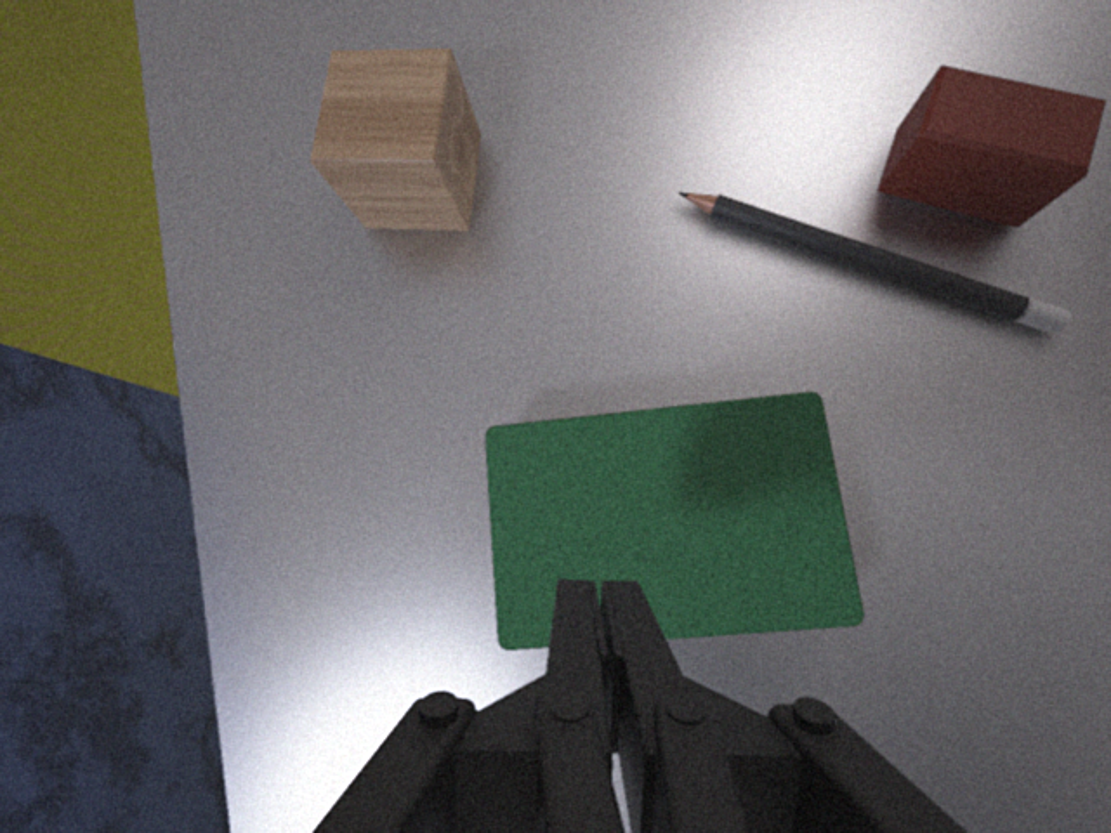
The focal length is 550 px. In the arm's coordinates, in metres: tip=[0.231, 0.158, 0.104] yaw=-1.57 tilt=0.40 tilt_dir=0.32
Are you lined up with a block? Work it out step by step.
Block: pixel (398, 137)
Spot straight below the gripper: (603, 592)
Error right in the image ~ -0.064 m
Error up in the image ~ 0.134 m
Image right, in the arm's axes = (cos(yaw), sin(yaw)) = (cos(-1.57), sin(-1.57)) = (0.001, -1.000)
Image up, in the arm's axes = (-sin(yaw), cos(yaw)) = (1.000, 0.001)
Move = error right * image right + error up * image up = -0.064 * (0.001, -1.000) + 0.134 * (1.000, 0.001) = (0.134, 0.064) m
Goal = tip + move = (0.231, 0.158) + (0.134, 0.064) = (0.365, 0.222) m
Distance to move = sqrt(0.134**2 + 0.064**2) = 0.148 m
Lined up (within 0.02 m)? 0.148 >= 0.02, so no
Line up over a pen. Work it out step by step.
Pen: pixel (884, 262)
Spot straight below the gripper: (603, 592)
Error right in the image ~ 0.089 m
Error up in the image ~ 0.104 m
Image right, in the arm's axes = (cos(yaw), sin(yaw)) = (cos(-1.57), sin(-1.57)) = (0.001, -1.000)
Image up, in the arm's axes = (-sin(yaw), cos(yaw)) = (1.000, 0.001)
Move = error right * image right + error up * image up = 0.089 * (0.001, -1.000) + 0.104 * (1.000, 0.001) = (0.104, -0.089) m
Goal = tip + move = (0.231, 0.158) + (0.104, -0.089) = (0.335, 0.069) m
Distance to move = sqrt(0.104**2 + (-0.089)**2) = 0.137 m
Lined up before moving (within 0.02 m)? 0.137 >= 0.02, so no
